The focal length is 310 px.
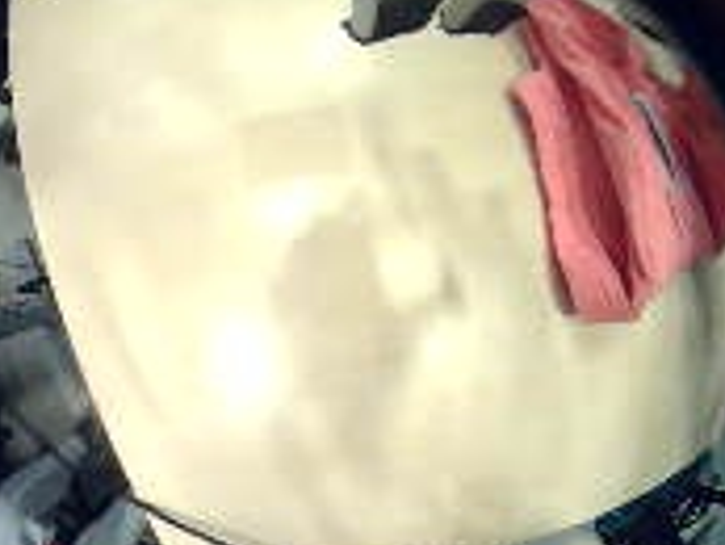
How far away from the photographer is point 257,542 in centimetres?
19.5

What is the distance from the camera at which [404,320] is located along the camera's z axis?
0.702ft

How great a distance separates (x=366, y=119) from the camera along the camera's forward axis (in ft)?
0.705

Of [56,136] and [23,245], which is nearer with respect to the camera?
[56,136]

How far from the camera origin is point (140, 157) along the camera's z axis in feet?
0.642

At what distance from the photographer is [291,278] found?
0.205 metres

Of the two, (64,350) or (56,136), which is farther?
(64,350)

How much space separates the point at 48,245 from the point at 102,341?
0.331 ft

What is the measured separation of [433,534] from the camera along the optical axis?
0.706ft

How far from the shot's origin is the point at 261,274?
20.3cm

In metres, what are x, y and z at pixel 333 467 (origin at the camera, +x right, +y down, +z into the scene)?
(-0.014, 0.141, 0.205)

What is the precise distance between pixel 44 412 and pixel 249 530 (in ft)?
4.769

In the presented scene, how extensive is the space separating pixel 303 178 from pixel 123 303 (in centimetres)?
15.7

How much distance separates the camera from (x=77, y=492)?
664 millimetres

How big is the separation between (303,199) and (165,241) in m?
0.098

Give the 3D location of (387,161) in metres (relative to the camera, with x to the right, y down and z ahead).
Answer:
(0.019, -0.071, 0.216)

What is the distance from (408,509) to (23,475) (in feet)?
3.454

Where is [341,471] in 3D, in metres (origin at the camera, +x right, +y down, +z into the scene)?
(-0.007, 0.145, 0.206)

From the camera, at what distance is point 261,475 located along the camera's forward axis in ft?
0.649

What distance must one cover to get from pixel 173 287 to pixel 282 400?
113 millimetres

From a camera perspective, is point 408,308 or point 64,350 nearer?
point 408,308
